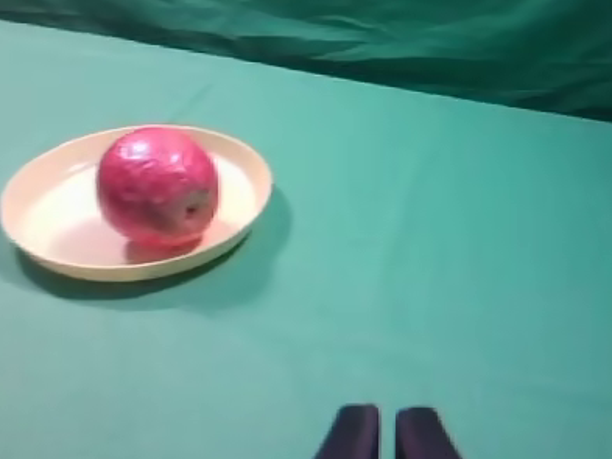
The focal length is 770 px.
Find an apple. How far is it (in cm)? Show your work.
Pixel: (156, 176)
Edges: (97, 186), (218, 186)
Apparent size = 218 - 97 = 121 px
True size ~ 7.5 cm
Depth = focal length * true size / apparent size = 770 * 7.5 / 121 = 47.7 cm
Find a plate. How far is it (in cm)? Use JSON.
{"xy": [49, 210], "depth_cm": 55.7}
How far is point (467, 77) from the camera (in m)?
0.77
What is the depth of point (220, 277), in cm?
51.4
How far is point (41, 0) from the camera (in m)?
0.86
